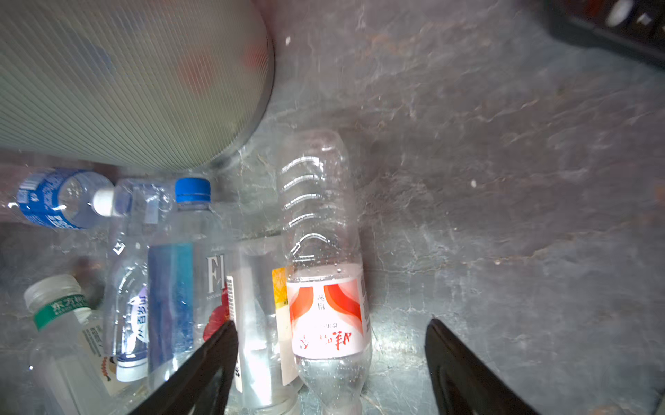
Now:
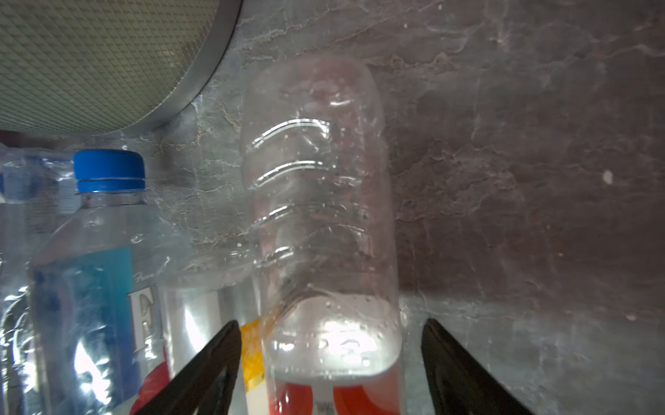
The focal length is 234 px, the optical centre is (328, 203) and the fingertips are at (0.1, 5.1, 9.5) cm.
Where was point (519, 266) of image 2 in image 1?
[434, 237]
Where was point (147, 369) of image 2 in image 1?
[216, 303]
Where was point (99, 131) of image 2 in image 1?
[180, 168]
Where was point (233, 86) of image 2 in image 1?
[264, 140]
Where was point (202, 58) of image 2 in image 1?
[248, 126]
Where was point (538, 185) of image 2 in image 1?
[439, 190]
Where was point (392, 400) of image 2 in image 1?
[355, 295]
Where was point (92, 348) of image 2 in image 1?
[186, 289]
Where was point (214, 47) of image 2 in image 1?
[255, 119]
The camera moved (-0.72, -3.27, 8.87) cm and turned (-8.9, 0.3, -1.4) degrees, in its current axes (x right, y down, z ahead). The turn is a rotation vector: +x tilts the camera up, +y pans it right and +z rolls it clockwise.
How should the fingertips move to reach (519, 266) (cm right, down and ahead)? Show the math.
Match in image 1: (434, 237)
Lens distortion: small
With the camera's turn undone = (434, 237) rotated by (8.9, -0.3, 1.4) degrees = (431, 203)
Parallax in x = 431 - 519 = -88 px
Pixels from centre = 431 - 328 = 103 px
Depth = (focal length · move right - pixels from centre · move ahead) / parallax = (234 · (-0.72) - 103 · 8.87) / (-88) = (-168.48 - 913.61) / (-88) = -1082.09 / (-88) = 12.3 cm
Right of the camera ≈ 10.1 cm
Down from the camera ≈ 3.1 cm
From the fingertips = (right, down, depth) - fingertips = (10.1, 3.1, 12.3) - (0.1, 5.1, 9.5) = (10.0, -2.0, 2.8) cm
Would the fingertips close on that exact spot? no
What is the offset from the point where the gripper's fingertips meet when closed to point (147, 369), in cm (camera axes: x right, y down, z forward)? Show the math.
Match in image 1: (216, 303)
Lens distortion: small
With the camera's turn undone = (216, 303) rotated by (8.9, -0.3, 1.4) degrees = (218, 260)
Parallax in y = 260 - 369 = -109 px
Pixels from centre = 260 - 203 = 57 px
Depth = (focal length · move down - pixels from centre · move ahead) / parallax = (234 · (-3.27) - 57 · 8.87) / (-109) = (-765.18 - 505.59) / (-109) = -1270.77 / (-109) = 11.7 cm
Right of the camera ≈ -9.1 cm
Down from the camera ≈ 7.8 cm
From the fingertips = (right, down, depth) - fingertips = (-9.1, 7.8, 11.7) - (0.1, 5.1, 9.5) = (-9.2, 2.7, 2.2) cm
Would the fingertips close on that exact spot? no
